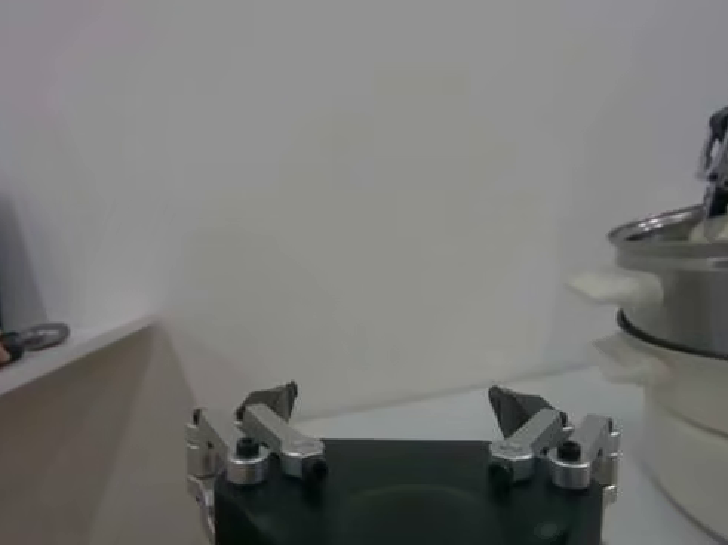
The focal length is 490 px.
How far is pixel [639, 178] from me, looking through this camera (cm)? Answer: 64 centimeters
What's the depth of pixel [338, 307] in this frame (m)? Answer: 0.70 meters
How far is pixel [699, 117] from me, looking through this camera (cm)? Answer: 62 centimeters
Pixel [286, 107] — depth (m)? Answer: 0.67 meters
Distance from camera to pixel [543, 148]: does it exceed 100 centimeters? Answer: no
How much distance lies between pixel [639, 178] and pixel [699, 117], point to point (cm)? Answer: 10 centimeters
